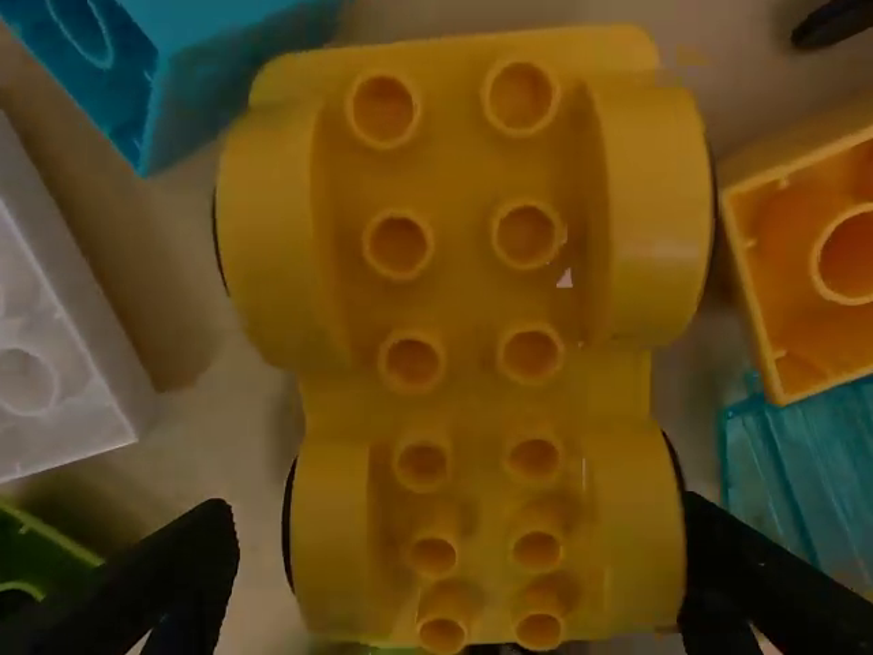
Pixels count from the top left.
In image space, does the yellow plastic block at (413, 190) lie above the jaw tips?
yes
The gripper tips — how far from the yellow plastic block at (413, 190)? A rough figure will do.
6 centimetres
